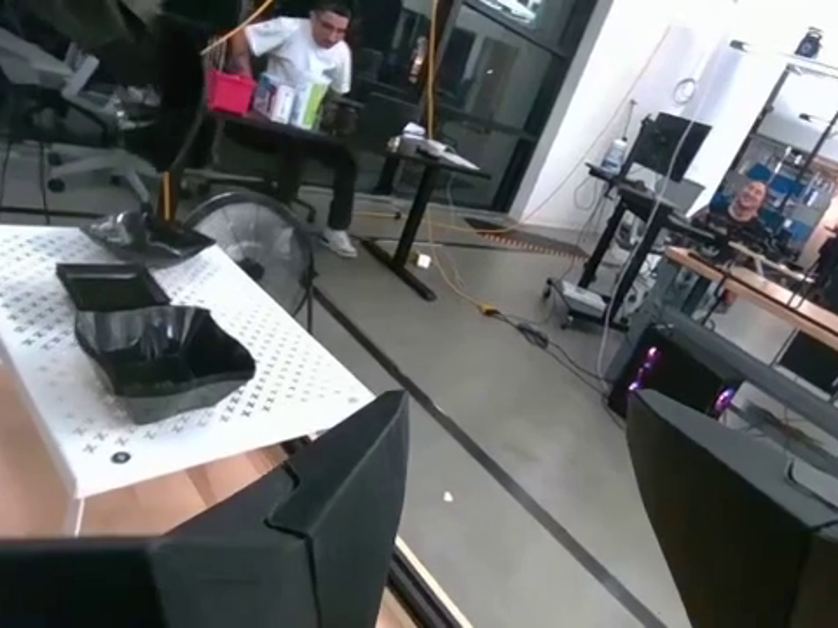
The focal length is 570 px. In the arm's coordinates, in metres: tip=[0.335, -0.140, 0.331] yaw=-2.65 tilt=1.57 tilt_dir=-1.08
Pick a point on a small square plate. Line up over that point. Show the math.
Small square plate: pixel (107, 286)
Where the gripper would land: below the image
Gap right in the image: about -0.252 m
Gap up in the image: about 0.314 m
Image right, in the arm's axes = (cos(yaw), sin(yaw)) = (cos(-2.65), sin(-2.65)) = (-0.882, -0.472)
Image up, in the arm's axes = (-sin(yaw), cos(yaw)) = (0.472, -0.882)
Move = gap right * image right + gap up * image up = -0.252 * (-0.882, -0.472) + 0.314 * (0.472, -0.882) = (0.370, -0.158) m
New position = tip + move = (0.335, -0.140) + (0.370, -0.158) = (0.705, -0.298) m
Length of the move = sqrt(0.370^2 + (-0.158)^2) = 0.402 m
Lined up already (within 0.02 m)? 0.402 >= 0.02, so no
